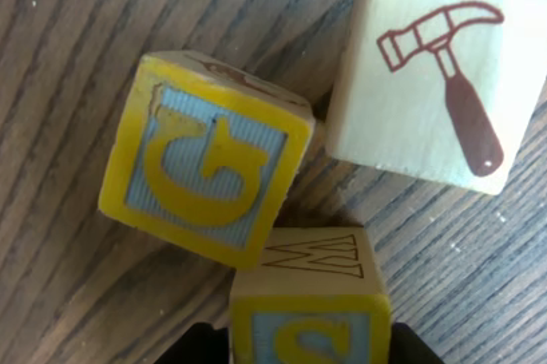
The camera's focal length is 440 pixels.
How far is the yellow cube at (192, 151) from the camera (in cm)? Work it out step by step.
Actual span ≈ 2.9 cm
Opposite edges: (120, 121), (287, 190)
Span in pixels = √((287 - 120)² + (190 - 121)²) = 181 px
Distance = focal length · actual span / span in pixels = 440 · 2.9 / 181 = 7.0 cm
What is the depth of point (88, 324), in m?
0.120
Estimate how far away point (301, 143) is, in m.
0.070
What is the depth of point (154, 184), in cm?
7.4
